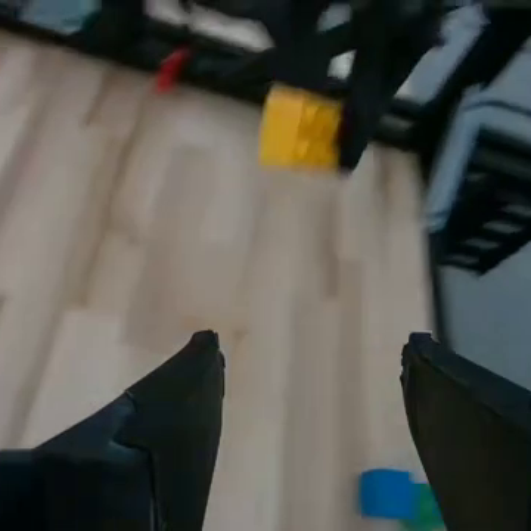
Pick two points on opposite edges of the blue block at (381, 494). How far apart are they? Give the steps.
Actual span: about 4.0 cm
Endpoints: (360, 494), (416, 494)
Apparent span = 416 - 360 = 56 px
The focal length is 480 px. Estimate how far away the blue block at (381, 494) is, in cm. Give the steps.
Depth = focal length * actual span / apparent span = 480 * 4.0 / 56 = 34.3 cm
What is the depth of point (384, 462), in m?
0.376
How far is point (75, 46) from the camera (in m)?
0.487
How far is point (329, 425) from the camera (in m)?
0.378
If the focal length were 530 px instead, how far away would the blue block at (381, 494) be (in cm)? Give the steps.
Depth = focal length * actual span / apparent span = 530 * 4.0 / 56 = 37.9 cm
